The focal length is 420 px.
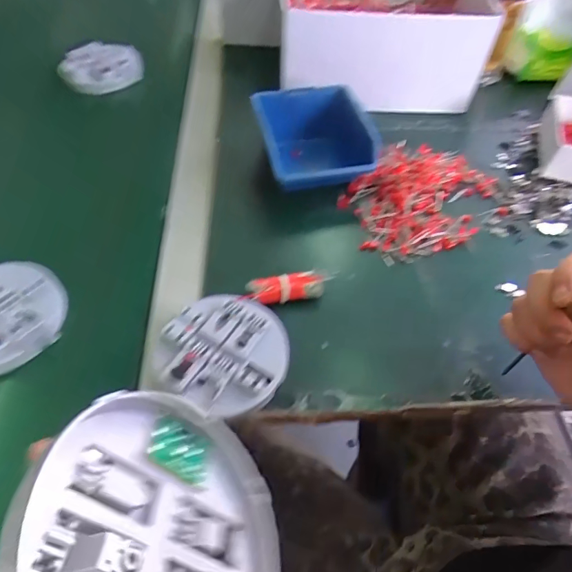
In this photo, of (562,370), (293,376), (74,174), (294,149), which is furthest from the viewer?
(74,174)

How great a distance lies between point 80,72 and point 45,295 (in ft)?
1.19

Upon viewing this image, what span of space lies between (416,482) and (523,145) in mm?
430

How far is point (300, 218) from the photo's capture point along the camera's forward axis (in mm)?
458

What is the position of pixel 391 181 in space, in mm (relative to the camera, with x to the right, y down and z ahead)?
(113, -112, 452)

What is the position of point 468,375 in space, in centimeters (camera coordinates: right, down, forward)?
(14.8, 7.2, 34.2)

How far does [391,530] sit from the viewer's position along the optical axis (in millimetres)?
473

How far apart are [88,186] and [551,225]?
0.86 metres

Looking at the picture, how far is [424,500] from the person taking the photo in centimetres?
48.7

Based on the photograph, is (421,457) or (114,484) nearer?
(114,484)

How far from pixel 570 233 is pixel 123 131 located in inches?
28.84

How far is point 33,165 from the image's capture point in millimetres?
883

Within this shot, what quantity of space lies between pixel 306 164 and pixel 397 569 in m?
0.43

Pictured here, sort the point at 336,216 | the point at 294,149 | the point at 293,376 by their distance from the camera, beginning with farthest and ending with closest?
the point at 294,149 → the point at 336,216 → the point at 293,376

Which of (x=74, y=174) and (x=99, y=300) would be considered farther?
(x=99, y=300)

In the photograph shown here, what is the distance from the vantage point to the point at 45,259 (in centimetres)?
101.4

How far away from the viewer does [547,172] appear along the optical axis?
47.1cm

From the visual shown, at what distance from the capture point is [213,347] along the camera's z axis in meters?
0.33

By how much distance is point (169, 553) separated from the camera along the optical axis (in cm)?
15.9

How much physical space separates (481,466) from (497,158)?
35.8cm

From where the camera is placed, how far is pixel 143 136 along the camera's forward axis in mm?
776

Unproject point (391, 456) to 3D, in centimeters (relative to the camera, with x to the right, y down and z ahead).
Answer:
(13.4, 21.6, 53.5)
